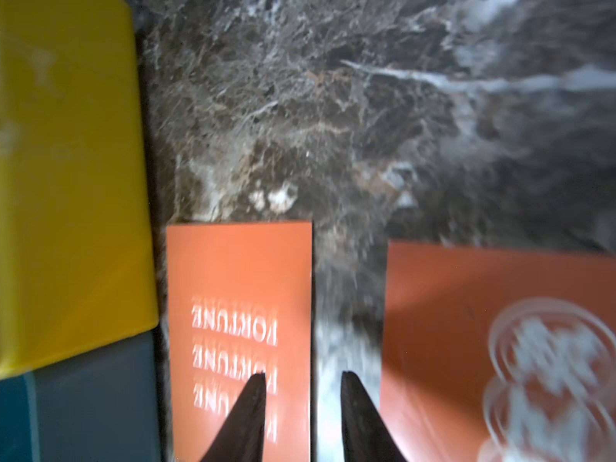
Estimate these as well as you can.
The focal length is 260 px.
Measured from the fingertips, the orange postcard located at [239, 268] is 66 mm away.
